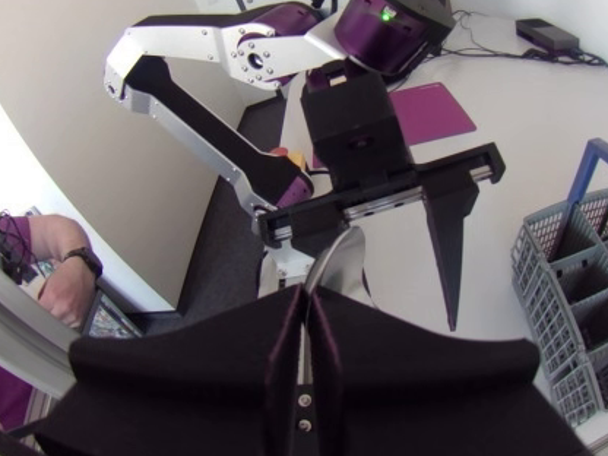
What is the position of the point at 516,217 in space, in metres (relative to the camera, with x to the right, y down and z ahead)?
(0.318, -0.011, 0.426)

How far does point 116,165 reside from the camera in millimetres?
1235

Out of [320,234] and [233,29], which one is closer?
[320,234]

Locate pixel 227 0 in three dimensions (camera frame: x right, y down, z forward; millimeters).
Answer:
(-622, -1787, 2137)

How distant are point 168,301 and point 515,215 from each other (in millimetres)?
1468

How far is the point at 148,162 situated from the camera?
4.788 ft

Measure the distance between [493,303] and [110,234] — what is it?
129.8cm

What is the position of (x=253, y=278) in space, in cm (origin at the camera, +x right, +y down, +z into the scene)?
(-23.5, 23.7, 153.0)

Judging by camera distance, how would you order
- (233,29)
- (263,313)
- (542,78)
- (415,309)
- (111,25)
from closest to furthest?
(263,313)
(233,29)
(415,309)
(542,78)
(111,25)

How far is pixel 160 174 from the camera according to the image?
5.069 ft

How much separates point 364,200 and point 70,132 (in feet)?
4.149

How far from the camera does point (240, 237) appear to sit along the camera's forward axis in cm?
175.2

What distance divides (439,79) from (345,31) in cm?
73.0

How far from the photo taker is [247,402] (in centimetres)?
3.8

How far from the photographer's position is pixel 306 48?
215 millimetres

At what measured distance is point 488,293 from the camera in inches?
14.61

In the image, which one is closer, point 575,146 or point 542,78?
point 575,146

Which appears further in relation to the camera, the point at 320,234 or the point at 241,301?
the point at 241,301

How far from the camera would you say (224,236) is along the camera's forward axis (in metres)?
1.794

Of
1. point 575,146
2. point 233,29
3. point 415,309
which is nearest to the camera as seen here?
point 233,29

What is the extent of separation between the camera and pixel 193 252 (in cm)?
178.4

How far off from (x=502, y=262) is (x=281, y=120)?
235.1cm

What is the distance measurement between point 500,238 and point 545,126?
323mm
